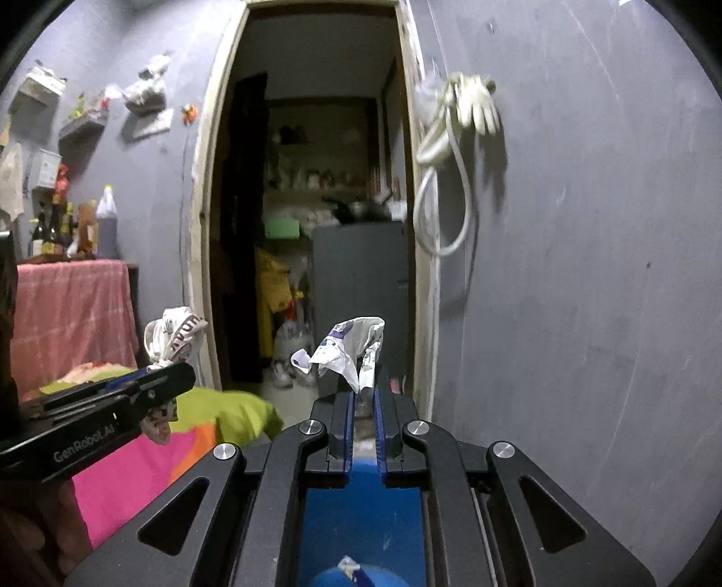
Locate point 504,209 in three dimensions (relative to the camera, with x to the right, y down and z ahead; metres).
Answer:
(0.359, -0.225, 0.587)

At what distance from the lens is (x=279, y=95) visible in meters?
1.709

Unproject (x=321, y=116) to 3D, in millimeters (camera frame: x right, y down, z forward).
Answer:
(-292, -1495, 1884)

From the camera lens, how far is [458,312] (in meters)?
0.834

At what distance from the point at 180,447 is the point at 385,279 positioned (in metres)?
1.052

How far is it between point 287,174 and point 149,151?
53.25 inches

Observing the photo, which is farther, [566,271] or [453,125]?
[453,125]

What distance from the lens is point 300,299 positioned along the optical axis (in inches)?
69.14

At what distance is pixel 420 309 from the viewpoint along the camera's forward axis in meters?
0.862

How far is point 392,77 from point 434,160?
4.625 ft

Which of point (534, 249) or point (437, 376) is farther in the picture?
point (437, 376)

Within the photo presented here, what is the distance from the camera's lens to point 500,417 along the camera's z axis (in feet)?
1.997

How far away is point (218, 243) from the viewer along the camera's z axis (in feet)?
2.795

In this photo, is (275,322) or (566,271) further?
(275,322)

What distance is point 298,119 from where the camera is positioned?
1864 millimetres

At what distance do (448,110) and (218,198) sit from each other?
78.5cm

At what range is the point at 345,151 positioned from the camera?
1.943 metres

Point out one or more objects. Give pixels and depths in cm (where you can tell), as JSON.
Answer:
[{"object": "open doorway", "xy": [316, 226]}, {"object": "bin", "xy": [361, 519], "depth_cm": 35.4}]
